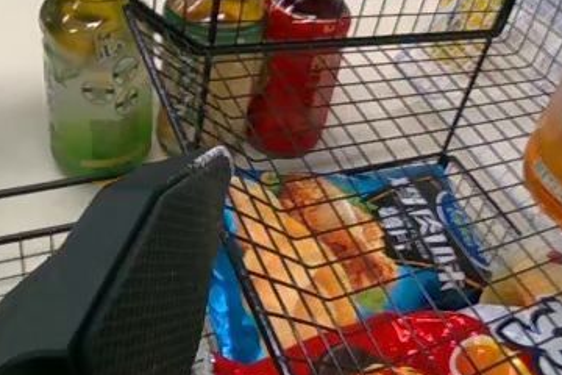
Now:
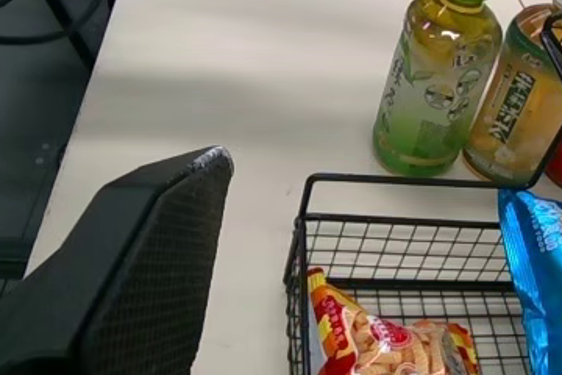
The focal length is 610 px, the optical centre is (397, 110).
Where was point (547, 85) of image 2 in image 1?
hidden
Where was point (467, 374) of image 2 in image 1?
hidden
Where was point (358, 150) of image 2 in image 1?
[37, 165]
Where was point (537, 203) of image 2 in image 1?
hidden
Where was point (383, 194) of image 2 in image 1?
[69, 206]
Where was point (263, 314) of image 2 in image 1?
out of view
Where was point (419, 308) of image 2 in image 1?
hidden
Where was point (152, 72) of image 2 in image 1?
out of view
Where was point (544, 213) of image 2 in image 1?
hidden
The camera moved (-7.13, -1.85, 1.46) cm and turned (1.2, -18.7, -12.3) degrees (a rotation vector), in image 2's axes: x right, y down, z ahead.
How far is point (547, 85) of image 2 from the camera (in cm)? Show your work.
Match in image 1: hidden, so can't triangulate
Depth by eye ≈ 36.4 cm
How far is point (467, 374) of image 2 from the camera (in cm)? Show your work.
Match in image 1: hidden, so can't triangulate
Depth by eye ≈ 27.1 cm
